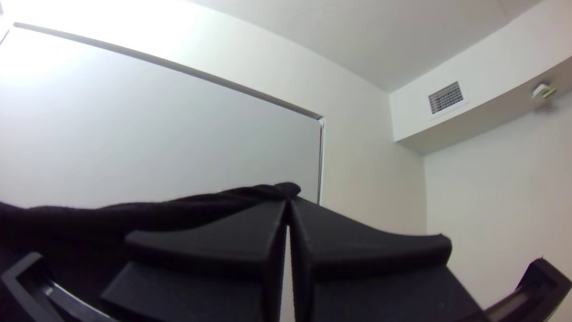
(1) Could you estimate how far the point at <455, 200> is from the camera (mm)?
Solution: Approximately 1184 mm.
(2) What's the distance from my viewpoint to the point at <420, 161> (mm)?
Solution: Approximately 1468 mm.
(3) How far is the point at <109, 17> from where the picture was taken (mm)?
Solution: Approximately 672 mm.
(4) Estimate the distance from the camera to the point at <309, 129>. [mm]
Solution: Approximately 1058 mm.
(5) Does the point at <376, 142> or the point at <250, 236> sit farther from the camera?
Solution: The point at <376, 142>.
(6) Not the pixel distance, the real one: how far is the point at <455, 200> from the point at <109, 17> (mm)?
Solution: Approximately 2159 mm.
